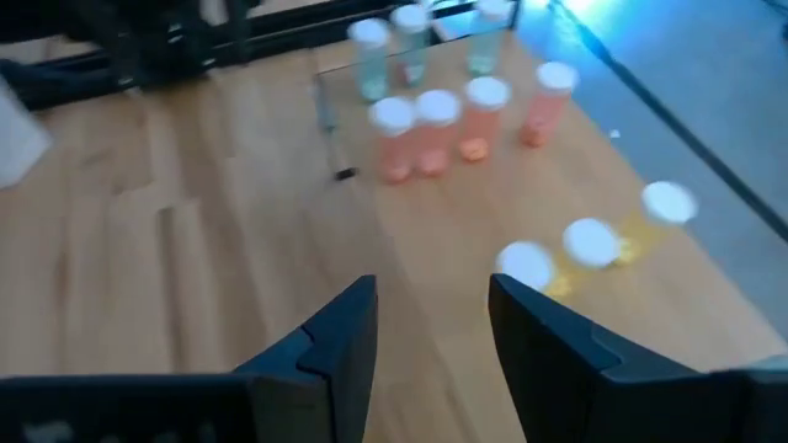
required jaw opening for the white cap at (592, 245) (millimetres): 26
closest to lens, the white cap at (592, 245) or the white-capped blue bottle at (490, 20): white cap
